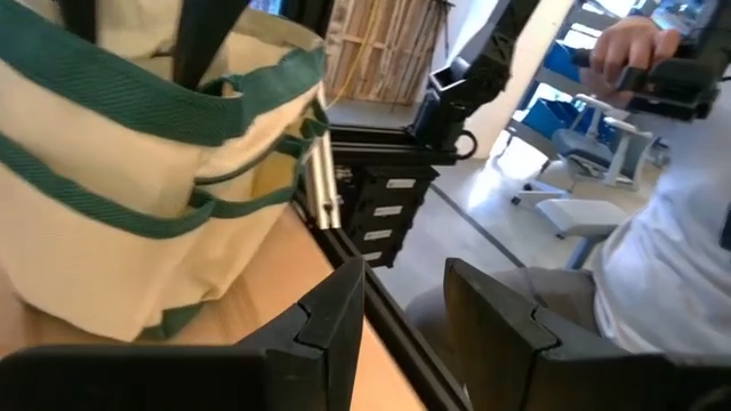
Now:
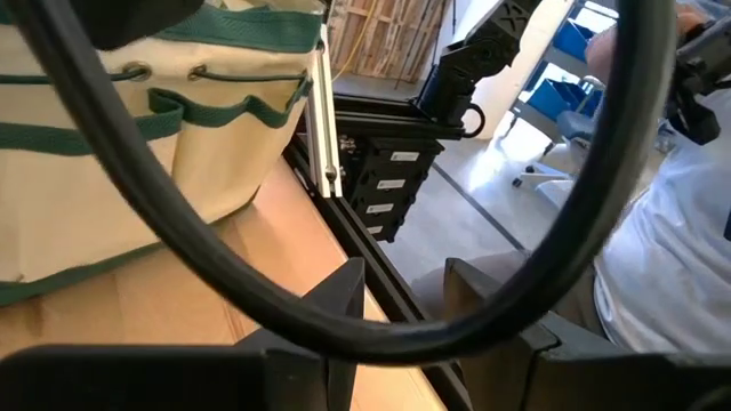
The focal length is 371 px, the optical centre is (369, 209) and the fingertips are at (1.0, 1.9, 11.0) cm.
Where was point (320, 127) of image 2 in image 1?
[317, 163]
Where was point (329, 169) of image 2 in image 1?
[326, 201]
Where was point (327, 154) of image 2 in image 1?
[324, 188]
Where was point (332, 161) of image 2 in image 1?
[330, 193]
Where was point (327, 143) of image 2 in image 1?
[324, 177]
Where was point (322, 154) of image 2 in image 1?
[320, 188]
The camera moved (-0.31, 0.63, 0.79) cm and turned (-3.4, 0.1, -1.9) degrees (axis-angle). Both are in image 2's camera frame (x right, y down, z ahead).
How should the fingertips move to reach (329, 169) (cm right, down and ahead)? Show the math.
In image 1: (326, 201)
Lens distortion: small
Corrected for the turn = (326, 201) rotated by (3.4, -0.1, 1.9) degrees = (326, 177)
Parallax in y = 177 - 169 = 8 px, too small to triangulate
Depth by eye ≈ 32.3 cm
Right of the camera = (x - centre x) * depth / focal length = (329 - 369) * 32.3 / 371 = -3.5 cm
Down from the camera = (y - centre y) * depth / focal length = (169 - 209) * 32.3 / 371 = -3.5 cm
From the fingertips = (right, down, depth) - fingertips = (-3.5, -3.5, 32.3) - (1.0, 1.9, 11.0) = (-4.5, -5.4, 21.3) cm
Is that point where the fingertips would close? no
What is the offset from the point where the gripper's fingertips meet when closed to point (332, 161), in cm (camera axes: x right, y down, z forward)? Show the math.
In image 1: (330, 193)
Lens distortion: small
Corrected for the turn = (330, 193) rotated by (3.4, -0.1, 1.9) degrees = (330, 170)
Parallax in y = 170 - 161 = 9 px, too small to triangulate
Depth by eye ≈ 32.0 cm
Right of the camera = (x - centre x) * depth / focal length = (332 - 369) * 32.0 / 371 = -3.2 cm
Down from the camera = (y - centre y) * depth / focal length = (161 - 209) * 32.0 / 371 = -4.1 cm
From the fingertips = (right, down, depth) - fingertips = (-3.2, -4.1, 32.0) - (1.0, 1.9, 11.0) = (-4.2, -6.0, 21.0) cm
Is that point where the fingertips would close? no
